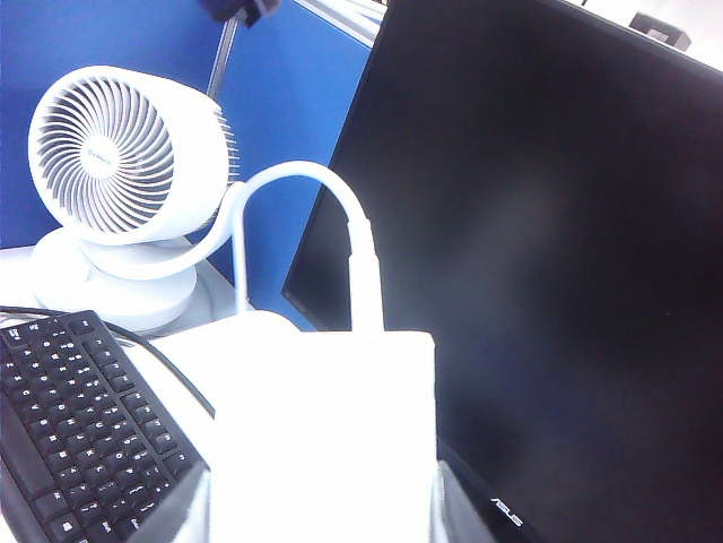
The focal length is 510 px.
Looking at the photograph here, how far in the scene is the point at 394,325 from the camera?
18.92 inches

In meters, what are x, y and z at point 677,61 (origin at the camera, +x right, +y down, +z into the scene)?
(0.179, -0.120, 0.297)

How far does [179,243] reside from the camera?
0.706m

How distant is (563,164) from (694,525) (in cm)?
25.9

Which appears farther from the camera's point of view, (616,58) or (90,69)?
(90,69)

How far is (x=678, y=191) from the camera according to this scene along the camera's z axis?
1.025 ft

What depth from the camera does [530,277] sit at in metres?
0.385

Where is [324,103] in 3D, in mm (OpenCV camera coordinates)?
(-54, -206, 637)

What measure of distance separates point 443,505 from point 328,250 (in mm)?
433

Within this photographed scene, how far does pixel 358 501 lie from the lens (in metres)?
0.092

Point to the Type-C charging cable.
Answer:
[296,173]

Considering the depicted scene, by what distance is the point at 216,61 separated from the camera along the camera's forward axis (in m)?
0.747

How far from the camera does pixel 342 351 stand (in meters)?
0.099

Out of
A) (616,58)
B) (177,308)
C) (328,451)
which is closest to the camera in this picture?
(328,451)

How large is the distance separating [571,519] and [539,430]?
0.239 feet

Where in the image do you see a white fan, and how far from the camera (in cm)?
(118, 171), 57.1 cm

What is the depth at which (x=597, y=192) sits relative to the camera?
342 mm

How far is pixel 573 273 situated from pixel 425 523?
0.305 m

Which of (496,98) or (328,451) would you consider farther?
(496,98)
